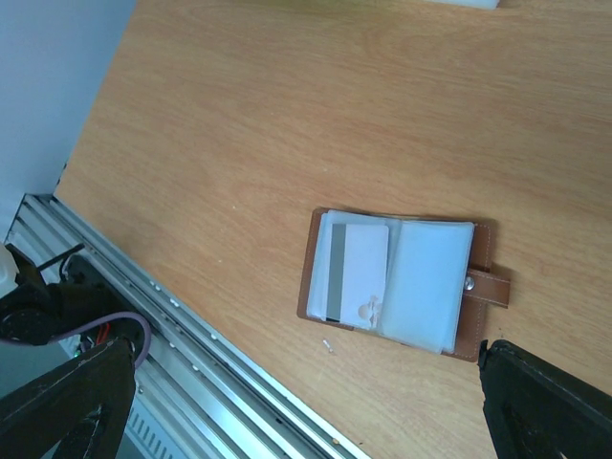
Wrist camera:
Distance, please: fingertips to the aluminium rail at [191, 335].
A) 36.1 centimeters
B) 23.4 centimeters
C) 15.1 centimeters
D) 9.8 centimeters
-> A)
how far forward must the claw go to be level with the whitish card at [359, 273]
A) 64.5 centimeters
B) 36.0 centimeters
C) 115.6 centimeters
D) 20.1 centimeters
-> D)
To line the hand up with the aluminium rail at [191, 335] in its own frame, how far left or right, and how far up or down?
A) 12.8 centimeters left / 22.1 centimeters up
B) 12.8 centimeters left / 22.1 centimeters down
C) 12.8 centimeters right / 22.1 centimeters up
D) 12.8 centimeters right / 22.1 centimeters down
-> B)
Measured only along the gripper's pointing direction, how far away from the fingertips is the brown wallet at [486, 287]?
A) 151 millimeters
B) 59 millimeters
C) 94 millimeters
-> A)
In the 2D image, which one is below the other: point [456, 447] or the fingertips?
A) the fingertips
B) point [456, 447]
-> B)
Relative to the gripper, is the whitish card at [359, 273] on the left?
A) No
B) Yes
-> A)
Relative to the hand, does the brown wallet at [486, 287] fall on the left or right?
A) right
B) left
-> A)
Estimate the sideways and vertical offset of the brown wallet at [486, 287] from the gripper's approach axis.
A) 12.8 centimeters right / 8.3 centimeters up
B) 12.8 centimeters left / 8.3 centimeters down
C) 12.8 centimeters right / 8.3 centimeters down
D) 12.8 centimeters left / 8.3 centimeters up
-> C)
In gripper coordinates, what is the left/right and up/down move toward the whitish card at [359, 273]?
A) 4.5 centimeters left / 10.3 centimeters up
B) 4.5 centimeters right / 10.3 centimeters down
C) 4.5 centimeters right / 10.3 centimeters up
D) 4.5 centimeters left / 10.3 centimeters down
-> B)
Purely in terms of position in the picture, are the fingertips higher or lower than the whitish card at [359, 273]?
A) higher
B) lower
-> B)
